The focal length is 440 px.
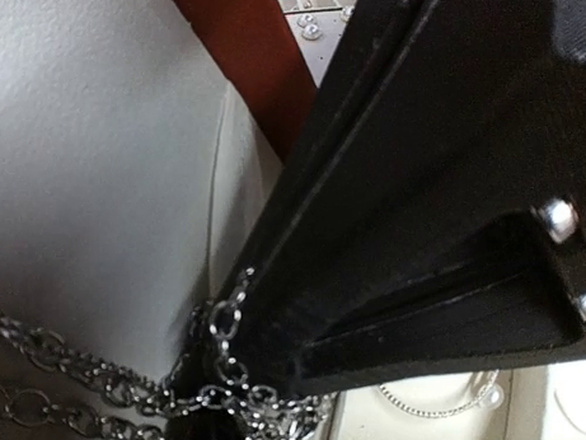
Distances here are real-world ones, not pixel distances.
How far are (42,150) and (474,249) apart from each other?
0.234 ft

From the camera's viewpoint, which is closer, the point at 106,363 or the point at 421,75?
the point at 421,75

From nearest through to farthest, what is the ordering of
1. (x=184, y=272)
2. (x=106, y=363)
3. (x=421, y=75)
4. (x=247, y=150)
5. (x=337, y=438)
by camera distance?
(x=421, y=75) → (x=106, y=363) → (x=184, y=272) → (x=247, y=150) → (x=337, y=438)

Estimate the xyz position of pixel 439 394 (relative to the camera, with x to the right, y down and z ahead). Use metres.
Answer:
(0.062, 0.072, 0.165)

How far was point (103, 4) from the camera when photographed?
64 mm

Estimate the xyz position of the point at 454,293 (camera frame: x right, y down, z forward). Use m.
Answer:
(0.028, 0.012, 0.072)

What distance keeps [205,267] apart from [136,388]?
0.03 metres

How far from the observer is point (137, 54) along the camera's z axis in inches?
2.84

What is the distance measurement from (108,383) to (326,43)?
0.722ft

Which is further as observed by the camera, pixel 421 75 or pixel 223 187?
pixel 223 187

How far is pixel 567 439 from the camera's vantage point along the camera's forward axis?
0.490 ft

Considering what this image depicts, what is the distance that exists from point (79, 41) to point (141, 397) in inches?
2.42

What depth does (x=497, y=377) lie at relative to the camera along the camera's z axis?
16.6 centimetres

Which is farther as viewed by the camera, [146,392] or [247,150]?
[247,150]

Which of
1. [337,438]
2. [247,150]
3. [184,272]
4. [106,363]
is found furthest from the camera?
[337,438]

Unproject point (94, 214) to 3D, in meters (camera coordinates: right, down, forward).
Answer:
(-0.031, -0.001, 0.064)

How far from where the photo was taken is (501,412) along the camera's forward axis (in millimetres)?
158

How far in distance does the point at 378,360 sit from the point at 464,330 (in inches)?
0.61

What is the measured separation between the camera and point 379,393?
0.548ft

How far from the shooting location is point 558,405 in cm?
15.7

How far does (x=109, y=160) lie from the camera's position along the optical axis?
0.221ft

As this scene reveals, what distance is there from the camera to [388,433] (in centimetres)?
15.9
